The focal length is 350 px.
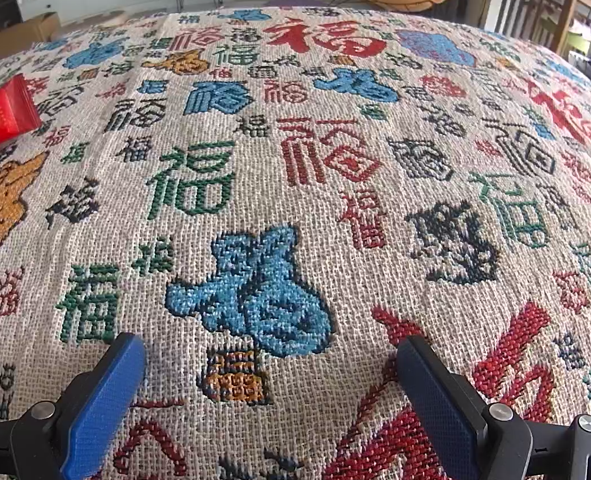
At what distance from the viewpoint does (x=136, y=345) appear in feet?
0.32

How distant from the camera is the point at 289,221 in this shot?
0.473 ft

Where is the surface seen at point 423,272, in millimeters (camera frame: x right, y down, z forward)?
(52, 13, 134)

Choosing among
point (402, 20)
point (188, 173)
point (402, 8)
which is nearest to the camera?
point (188, 173)

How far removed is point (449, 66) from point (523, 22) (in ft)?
6.19

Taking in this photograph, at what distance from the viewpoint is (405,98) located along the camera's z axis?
0.716ft

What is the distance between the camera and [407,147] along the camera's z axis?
185mm

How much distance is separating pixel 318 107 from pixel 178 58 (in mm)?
135

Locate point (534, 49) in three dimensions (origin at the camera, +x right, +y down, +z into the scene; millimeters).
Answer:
(385, -297, 395)

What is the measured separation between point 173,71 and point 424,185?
19.8 cm

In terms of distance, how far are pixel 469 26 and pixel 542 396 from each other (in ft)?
1.63

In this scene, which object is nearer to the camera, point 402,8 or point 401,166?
point 401,166

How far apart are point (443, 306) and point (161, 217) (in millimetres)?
121

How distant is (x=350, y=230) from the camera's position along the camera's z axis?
0.473 feet

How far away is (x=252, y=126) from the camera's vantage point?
18.7cm

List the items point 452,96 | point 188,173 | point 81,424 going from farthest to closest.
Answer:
point 452,96
point 188,173
point 81,424

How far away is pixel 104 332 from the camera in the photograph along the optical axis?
0.11m

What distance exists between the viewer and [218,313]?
0.12m

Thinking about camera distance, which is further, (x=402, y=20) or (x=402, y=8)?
(x=402, y=8)

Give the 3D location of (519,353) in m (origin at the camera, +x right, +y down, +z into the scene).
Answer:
(0.090, 0.044, 0.113)

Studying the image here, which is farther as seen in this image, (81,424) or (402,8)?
(402,8)

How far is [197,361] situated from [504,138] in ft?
0.76

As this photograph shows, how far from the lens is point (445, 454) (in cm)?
6.9
